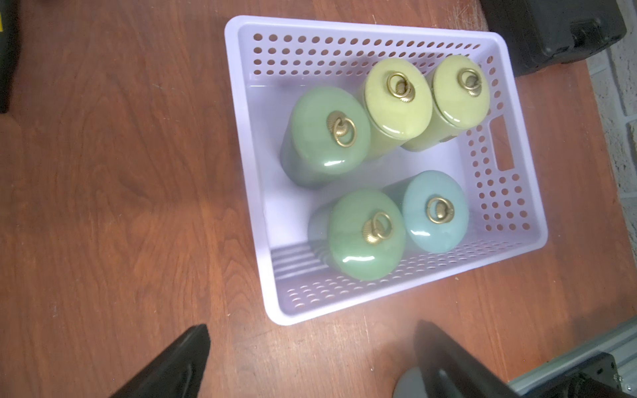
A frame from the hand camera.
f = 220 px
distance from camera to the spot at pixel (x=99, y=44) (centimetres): 24.5
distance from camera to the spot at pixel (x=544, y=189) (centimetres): 39.3
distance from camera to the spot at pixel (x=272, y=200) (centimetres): 27.3
